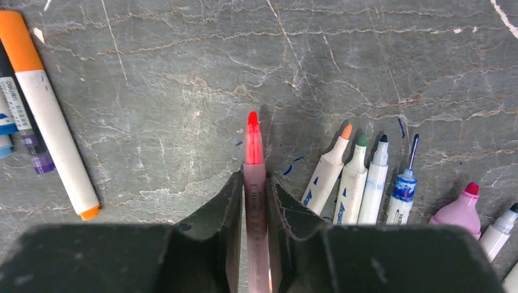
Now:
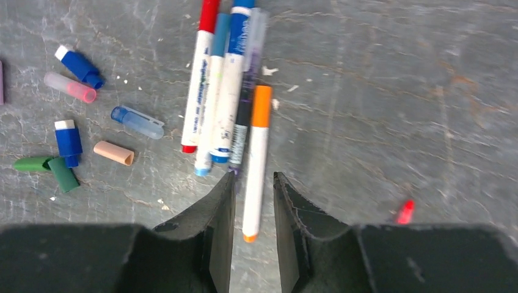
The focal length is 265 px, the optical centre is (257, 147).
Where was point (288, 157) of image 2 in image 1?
[88, 102]
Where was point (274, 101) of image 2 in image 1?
[36, 31]
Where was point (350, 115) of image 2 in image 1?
[132, 16]
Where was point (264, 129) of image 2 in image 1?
[32, 73]
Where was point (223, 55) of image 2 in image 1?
out of view
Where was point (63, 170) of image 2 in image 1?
out of view
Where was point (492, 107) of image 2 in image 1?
out of view
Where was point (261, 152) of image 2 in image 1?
[45, 105]
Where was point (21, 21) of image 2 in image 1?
out of view
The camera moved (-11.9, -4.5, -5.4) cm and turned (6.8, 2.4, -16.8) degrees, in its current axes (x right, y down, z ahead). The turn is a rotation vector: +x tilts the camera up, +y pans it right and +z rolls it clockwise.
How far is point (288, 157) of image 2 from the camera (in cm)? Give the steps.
Same point in image 1: (88, 102)
Lens distortion: small
Without the rotation = (88, 102) rotated by (-6.8, -2.4, 16.8) degrees = (92, 84)
Shift in x = 92 - 288 = -196 px
Pixels from centre = 92 - 257 = -165 px
Depth = (focal length · move right - pixels from centre · move ahead) / shift = (265 · (-11.9) - (-165) · (-5.4)) / (-196) = (-3153.5 - 891) / (-196) = -4044.5 / (-196) = 20.6 cm
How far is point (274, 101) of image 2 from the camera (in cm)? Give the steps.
Same point in image 1: (36, 31)
Lens distortion: small
Without the rotation = (36, 31) rotated by (-6.8, -2.4, 16.8) degrees = (68, 5)
Shift in x = 68 - 274 = -206 px
Pixels from centre = 68 - 257 = -189 px
Depth = (focal length · move right - pixels from centre · move ahead) / shift = (265 · (-11.9) - (-189) · (-5.4)) / (-206) = (-3153.5 - 1020.6) / (-206) = -4174.1 / (-206) = 20.3 cm
